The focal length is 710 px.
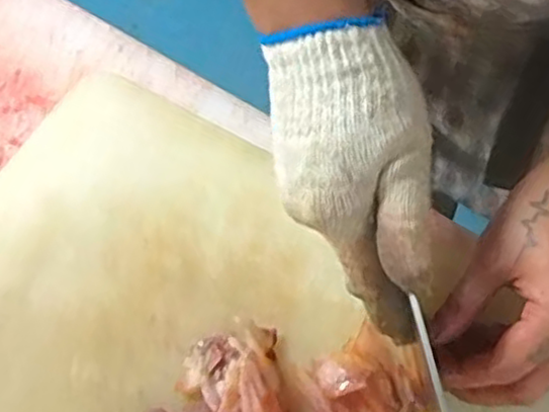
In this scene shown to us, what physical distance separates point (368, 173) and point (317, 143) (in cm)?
2.8

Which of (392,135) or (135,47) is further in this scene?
(135,47)

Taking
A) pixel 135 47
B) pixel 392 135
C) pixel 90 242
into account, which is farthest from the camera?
pixel 135 47

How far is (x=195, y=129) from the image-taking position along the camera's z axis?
1.670 ft

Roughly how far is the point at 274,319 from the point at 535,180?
0.180 m

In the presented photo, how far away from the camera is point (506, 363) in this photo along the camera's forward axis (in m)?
0.350

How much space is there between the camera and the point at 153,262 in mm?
473

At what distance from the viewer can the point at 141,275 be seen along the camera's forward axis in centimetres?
46.9

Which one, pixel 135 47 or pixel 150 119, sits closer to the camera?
pixel 150 119

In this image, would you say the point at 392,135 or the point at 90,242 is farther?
the point at 90,242

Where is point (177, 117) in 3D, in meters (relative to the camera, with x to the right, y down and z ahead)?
(-0.065, -0.060, 0.512)

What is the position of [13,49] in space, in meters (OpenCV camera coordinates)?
(-0.194, -0.118, 0.588)

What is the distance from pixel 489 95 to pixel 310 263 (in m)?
0.204

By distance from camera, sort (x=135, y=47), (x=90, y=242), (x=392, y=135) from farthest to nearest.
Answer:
(x=135, y=47) → (x=90, y=242) → (x=392, y=135)

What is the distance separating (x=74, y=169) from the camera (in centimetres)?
51.0

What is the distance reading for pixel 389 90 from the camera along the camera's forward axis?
0.332 metres

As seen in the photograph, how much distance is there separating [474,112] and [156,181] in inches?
10.05

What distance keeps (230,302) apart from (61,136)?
0.173 meters

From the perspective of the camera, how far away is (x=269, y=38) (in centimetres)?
35.5

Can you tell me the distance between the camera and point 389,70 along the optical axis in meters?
0.334

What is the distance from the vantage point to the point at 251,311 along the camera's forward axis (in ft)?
1.478

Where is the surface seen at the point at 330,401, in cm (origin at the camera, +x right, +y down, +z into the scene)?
(3.2, 11.3, 40.7)

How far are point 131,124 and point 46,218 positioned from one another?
85mm
